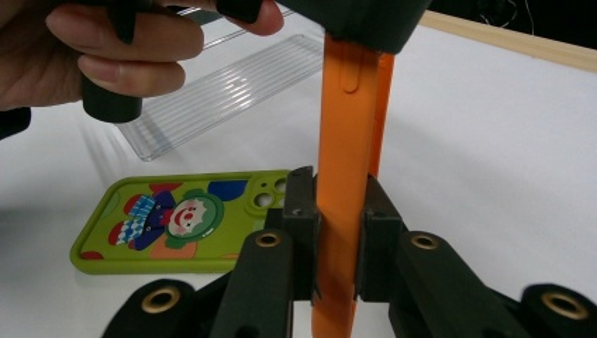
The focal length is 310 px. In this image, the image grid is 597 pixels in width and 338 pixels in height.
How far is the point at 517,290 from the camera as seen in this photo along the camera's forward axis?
0.528 feet

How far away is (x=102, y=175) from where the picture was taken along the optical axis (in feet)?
0.864

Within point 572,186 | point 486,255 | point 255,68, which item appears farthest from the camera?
point 255,68

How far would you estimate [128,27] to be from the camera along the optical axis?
12.2 cm

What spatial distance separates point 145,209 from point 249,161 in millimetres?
85

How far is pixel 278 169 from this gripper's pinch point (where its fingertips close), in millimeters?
134

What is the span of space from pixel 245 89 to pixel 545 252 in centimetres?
28.9

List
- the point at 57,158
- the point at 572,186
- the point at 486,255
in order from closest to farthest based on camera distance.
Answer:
1. the point at 486,255
2. the point at 572,186
3. the point at 57,158

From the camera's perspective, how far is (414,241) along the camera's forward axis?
7.1 centimetres

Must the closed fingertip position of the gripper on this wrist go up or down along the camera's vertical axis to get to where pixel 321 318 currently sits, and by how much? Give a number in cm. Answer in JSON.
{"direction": "down", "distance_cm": 3.8}

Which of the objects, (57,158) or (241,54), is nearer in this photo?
(57,158)

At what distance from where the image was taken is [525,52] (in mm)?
363

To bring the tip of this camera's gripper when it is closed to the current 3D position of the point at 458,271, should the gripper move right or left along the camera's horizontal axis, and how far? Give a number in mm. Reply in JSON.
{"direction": "right", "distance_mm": 23}

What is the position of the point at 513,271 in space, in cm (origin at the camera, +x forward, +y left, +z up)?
(16.8, -11.9, -5.7)

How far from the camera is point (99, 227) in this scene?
20.8 centimetres

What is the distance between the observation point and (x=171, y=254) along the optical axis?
0.187 meters

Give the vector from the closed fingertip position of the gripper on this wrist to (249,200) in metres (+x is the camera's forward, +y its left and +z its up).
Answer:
(0.096, 0.042, -0.015)

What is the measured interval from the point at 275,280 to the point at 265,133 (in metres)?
0.229

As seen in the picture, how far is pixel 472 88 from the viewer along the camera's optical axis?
0.288 metres

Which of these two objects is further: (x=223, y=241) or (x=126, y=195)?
(x=126, y=195)

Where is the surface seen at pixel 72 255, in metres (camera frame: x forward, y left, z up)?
(0.192, 0.142, -0.055)

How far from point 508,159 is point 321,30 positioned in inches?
11.50

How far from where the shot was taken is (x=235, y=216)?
0.202m

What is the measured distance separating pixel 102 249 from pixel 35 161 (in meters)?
0.168

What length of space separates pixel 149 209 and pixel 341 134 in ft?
0.613

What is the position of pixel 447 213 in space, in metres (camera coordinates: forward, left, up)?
(0.198, -0.097, -0.029)

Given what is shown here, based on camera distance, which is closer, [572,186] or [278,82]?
[572,186]
